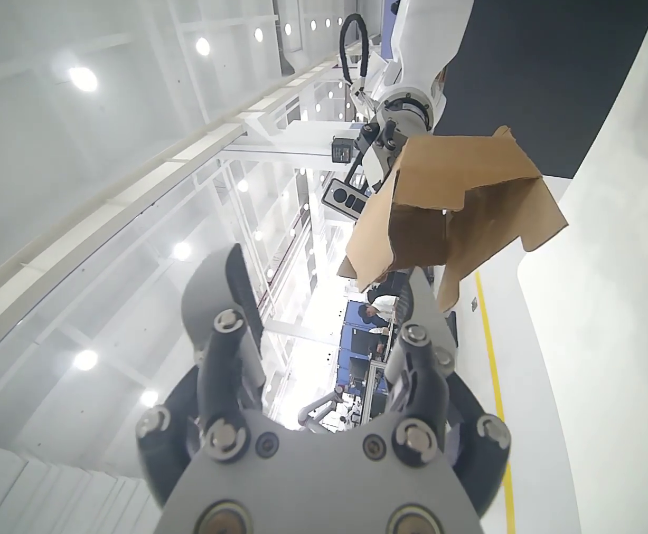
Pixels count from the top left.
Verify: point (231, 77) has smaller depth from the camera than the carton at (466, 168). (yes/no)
no
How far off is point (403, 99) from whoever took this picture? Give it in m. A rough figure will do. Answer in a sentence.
The distance from the camera to point (403, 99) is 0.29 metres.
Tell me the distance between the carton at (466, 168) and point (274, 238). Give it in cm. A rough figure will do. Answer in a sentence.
The Euclidean distance from the carton at (466, 168) to point (274, 238) measures 955 centimetres.
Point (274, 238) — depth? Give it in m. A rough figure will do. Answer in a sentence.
The depth of point (274, 238) is 9.45 metres.
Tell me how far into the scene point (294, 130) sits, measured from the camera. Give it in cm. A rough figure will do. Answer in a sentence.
Point (294, 130) appears at a camera distance of 773 centimetres.
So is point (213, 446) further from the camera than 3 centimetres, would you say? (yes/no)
yes
